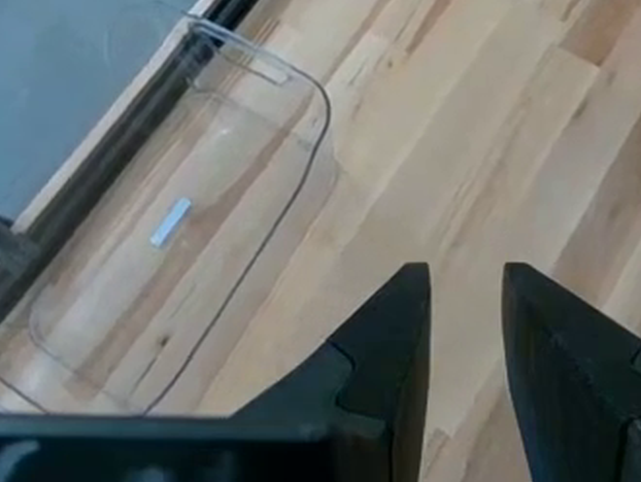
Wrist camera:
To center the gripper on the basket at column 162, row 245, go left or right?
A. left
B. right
A. left
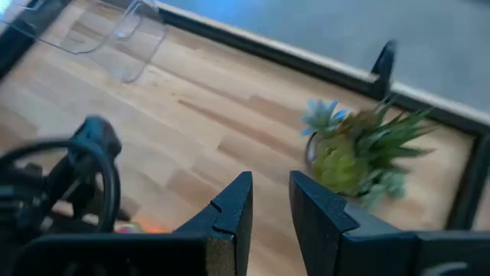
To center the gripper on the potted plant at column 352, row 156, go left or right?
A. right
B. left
A. right
